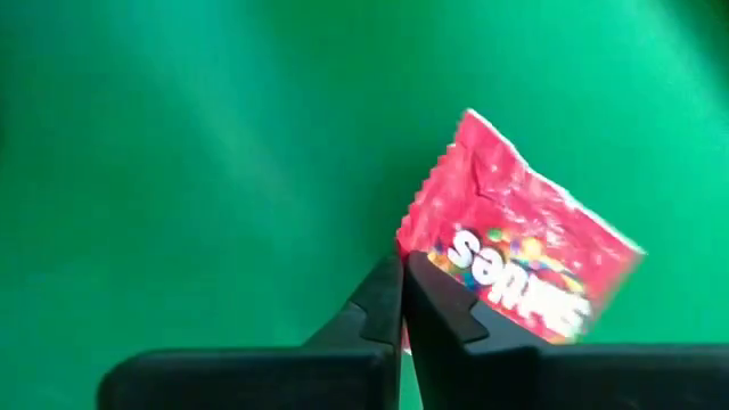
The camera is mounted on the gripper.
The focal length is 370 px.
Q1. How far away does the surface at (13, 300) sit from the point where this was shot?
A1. 12.4 cm

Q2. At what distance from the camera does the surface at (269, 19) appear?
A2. 12.4 cm

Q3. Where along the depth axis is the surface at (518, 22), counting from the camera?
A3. 12.8 cm

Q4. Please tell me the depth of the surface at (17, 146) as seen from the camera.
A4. 12.2 cm

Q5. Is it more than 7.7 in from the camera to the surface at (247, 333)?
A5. no

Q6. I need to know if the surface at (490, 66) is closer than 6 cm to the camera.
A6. no

